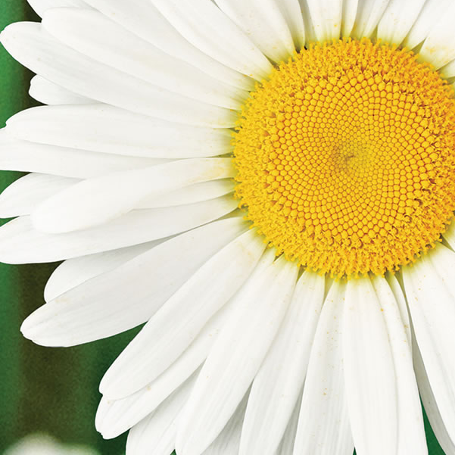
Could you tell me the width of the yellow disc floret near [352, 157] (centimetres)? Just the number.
2.4
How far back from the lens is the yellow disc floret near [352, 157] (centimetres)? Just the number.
11.5
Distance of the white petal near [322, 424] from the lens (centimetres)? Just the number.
11.3
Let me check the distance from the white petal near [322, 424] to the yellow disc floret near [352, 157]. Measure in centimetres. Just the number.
2.7
